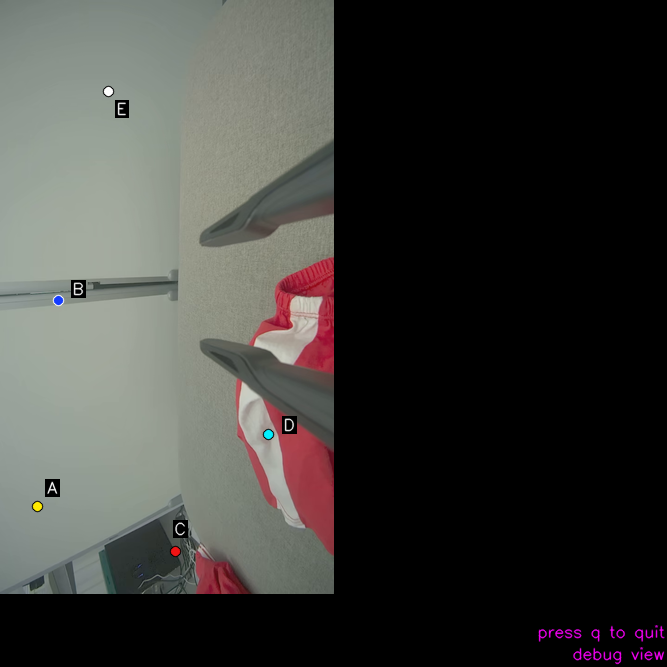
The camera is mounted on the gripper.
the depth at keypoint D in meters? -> 0.221 m
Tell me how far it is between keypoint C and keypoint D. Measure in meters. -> 2.388 m
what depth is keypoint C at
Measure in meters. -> 1.715 m
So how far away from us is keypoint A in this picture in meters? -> 0.716 m
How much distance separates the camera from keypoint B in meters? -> 0.645 m
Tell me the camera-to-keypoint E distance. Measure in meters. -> 0.597 m
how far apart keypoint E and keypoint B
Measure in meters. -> 0.584 m
